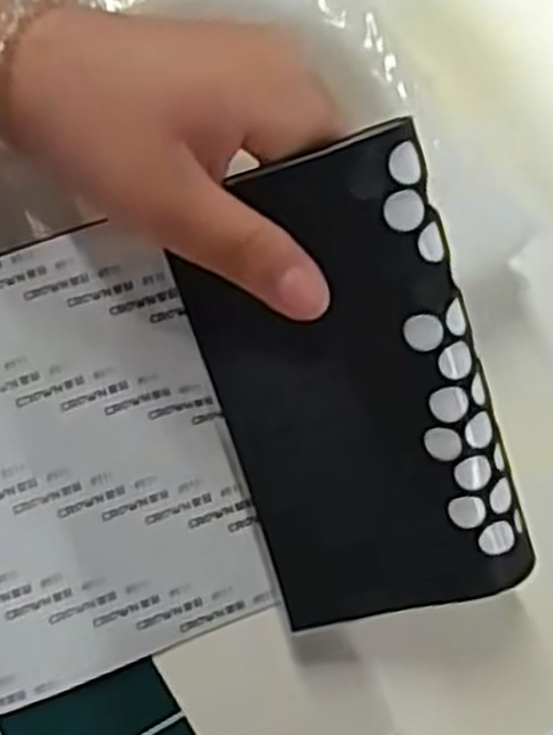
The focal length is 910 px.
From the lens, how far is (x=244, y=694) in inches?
11.66

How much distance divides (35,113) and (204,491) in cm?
12.8

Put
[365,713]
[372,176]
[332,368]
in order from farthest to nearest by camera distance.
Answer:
[365,713] > [332,368] > [372,176]

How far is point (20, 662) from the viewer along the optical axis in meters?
0.28

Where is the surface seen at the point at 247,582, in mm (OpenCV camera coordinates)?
(-10, 70, 298)

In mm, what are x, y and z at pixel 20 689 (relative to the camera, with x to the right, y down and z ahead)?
(-81, 102, 283)

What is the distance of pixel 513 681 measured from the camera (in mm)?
304

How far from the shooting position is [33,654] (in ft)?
0.93

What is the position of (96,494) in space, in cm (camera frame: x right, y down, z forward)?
(-5.8, 4.1, 28.8)

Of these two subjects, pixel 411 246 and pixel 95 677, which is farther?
pixel 95 677

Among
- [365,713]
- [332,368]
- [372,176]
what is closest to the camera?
[372,176]

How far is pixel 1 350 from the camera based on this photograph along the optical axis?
0.28m

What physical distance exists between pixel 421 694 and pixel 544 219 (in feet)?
0.55

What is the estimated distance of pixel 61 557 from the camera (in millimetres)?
286

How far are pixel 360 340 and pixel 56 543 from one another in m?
0.12

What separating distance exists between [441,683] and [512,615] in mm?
32

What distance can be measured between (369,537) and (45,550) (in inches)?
3.99

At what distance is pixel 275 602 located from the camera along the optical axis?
300 millimetres

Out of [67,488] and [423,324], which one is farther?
[67,488]

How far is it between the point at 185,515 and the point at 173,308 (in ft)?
0.23

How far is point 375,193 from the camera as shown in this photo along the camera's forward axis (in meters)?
0.24

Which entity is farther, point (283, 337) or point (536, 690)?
point (536, 690)

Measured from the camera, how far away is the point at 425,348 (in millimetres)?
250
